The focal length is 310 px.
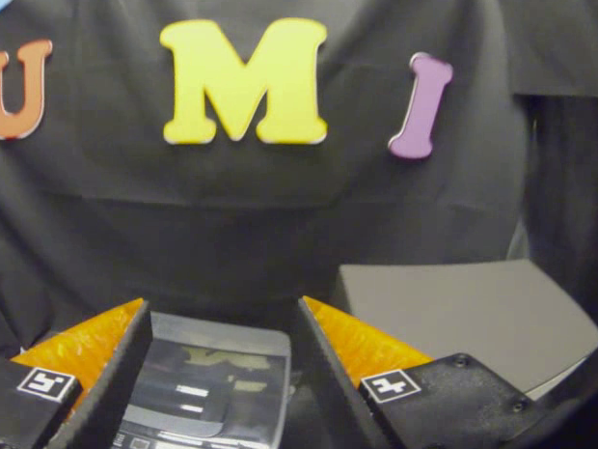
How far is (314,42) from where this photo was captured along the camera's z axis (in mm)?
572

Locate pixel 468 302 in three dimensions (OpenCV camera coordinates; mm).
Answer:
(223, 121, 343)

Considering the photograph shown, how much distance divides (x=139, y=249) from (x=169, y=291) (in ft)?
0.550

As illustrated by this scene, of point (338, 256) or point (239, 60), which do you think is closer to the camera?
point (239, 60)

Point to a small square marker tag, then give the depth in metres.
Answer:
(46, 384), 0.056 metres

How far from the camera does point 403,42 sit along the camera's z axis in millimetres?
600

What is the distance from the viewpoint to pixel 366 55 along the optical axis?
605mm

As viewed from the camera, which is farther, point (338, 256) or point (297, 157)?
point (338, 256)

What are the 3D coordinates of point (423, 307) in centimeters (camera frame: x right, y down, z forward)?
(15.7, 11.9, 34.7)

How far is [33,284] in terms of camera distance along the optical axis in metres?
0.758

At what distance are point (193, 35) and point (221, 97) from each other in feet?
0.591

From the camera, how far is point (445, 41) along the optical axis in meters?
0.606

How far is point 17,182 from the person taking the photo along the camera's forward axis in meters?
0.596

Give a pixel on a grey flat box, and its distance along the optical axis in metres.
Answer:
(462, 310), 0.327 metres

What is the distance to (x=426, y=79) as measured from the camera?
646 mm

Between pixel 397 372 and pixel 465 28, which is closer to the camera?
pixel 397 372

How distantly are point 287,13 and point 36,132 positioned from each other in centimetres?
72.4

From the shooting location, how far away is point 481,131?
2.272 ft

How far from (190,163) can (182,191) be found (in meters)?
0.080
